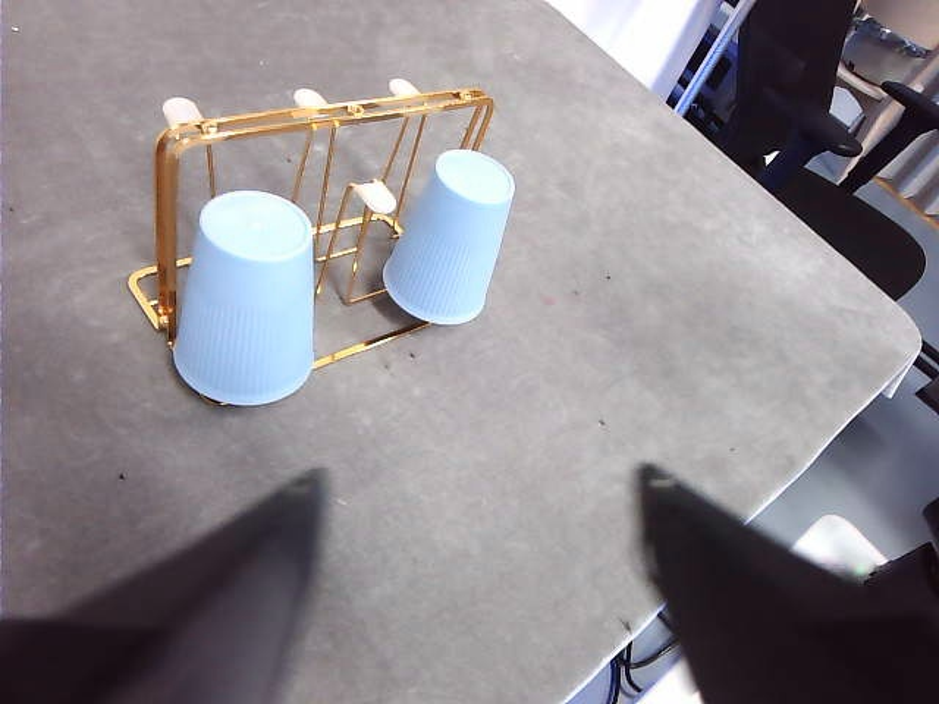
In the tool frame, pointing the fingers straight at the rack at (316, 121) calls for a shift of 3.7 inches to the left and 2.5 inches up.
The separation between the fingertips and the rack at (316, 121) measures 12.4 inches.
